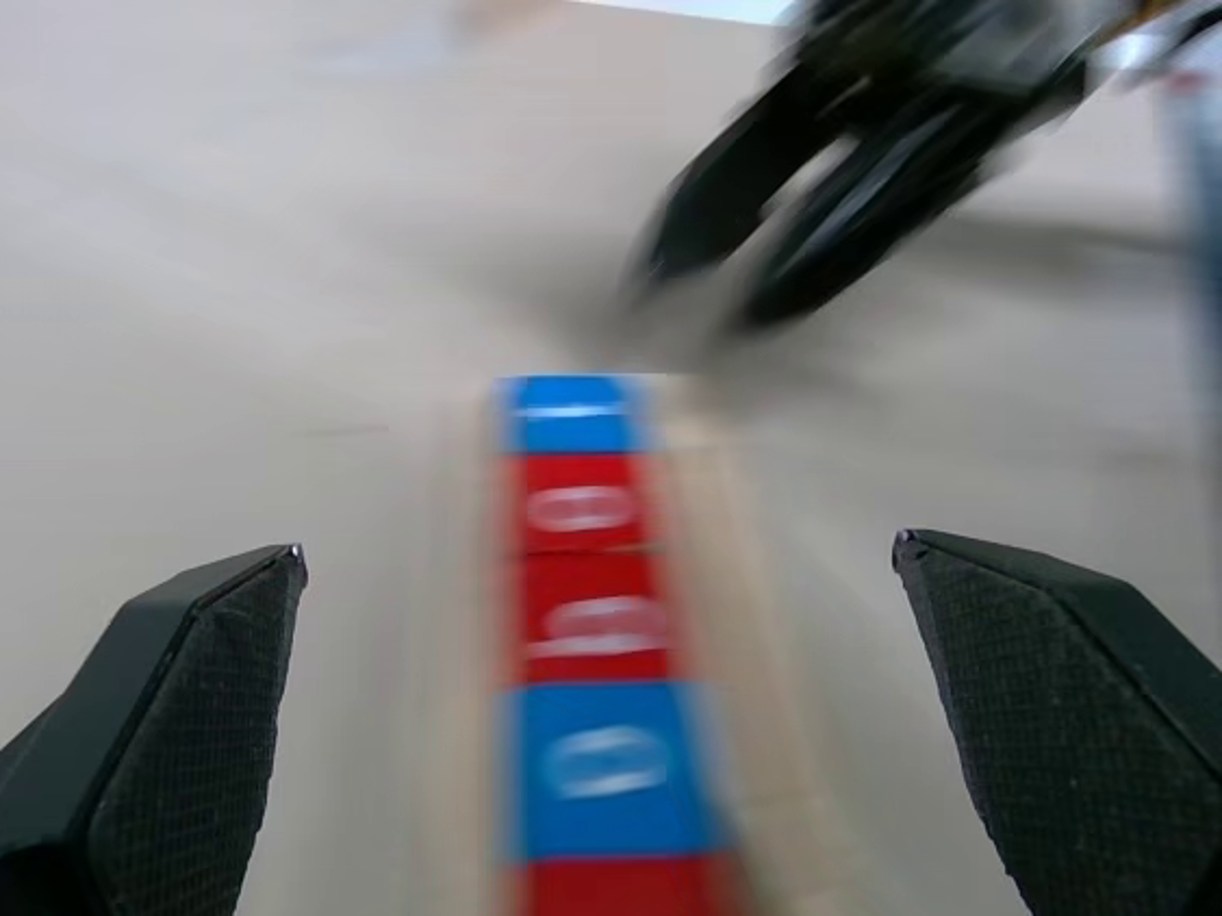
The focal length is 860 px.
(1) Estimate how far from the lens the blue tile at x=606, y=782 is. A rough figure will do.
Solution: roughly 0.14 meters
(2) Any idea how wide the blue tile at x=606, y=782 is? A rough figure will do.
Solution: roughly 0.03 meters
